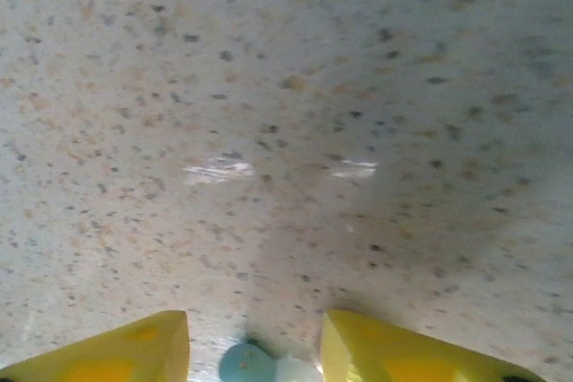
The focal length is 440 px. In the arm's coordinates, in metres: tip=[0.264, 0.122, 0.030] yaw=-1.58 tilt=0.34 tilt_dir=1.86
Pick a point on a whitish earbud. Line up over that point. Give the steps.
Whitish earbud: at (297, 379)
Where the gripper would land: (282, 262)
Error right in the image ≈ 0.007 m
Error up in the image ≈ -0.043 m
Image right, in the arm's axes = (cos(yaw), sin(yaw)) = (cos(-1.58), sin(-1.58)) = (-0.009, -1.000)
Image up, in the arm's axes = (-sin(yaw), cos(yaw)) = (1.000, -0.009)
Move = error right × image right + error up × image up = 0.007 × (-0.009, -1.000) + (-0.043) × (1.000, -0.009) = (-0.043, -0.007) m
Target = tip + move = (0.264, 0.122) + (-0.043, -0.007) = (0.221, 0.115) m
Length of the move = √((-0.043)² + (-0.007)²) = 0.044 m
Lined up already (within 0.02 m)? 0.044 ≥ 0.02, so no
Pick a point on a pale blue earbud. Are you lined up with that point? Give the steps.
Pale blue earbud: at (247, 372)
Where the gripper would land: (282, 262)
Error right in the image ≈ -0.007 m
Error up in the image ≈ -0.039 m
Image right, in the arm's axes = (cos(yaw), sin(yaw)) = (cos(-1.58), sin(-1.58)) = (-0.009, -1.000)
Image up, in the arm's axes = (-sin(yaw), cos(yaw)) = (1.000, -0.009)
Move = error right × image right + error up × image up = -0.007 × (-0.009, -1.000) + (-0.039) × (1.000, -0.009) = (-0.039, 0.007) m
Target = tip + move = (0.264, 0.122) + (-0.039, 0.007) = (0.225, 0.129) m
Length of the move = √((-0.039)² + 0.007²) = 0.040 m
Lined up (within 0.02 m)? 0.040 ≥ 0.02, so no
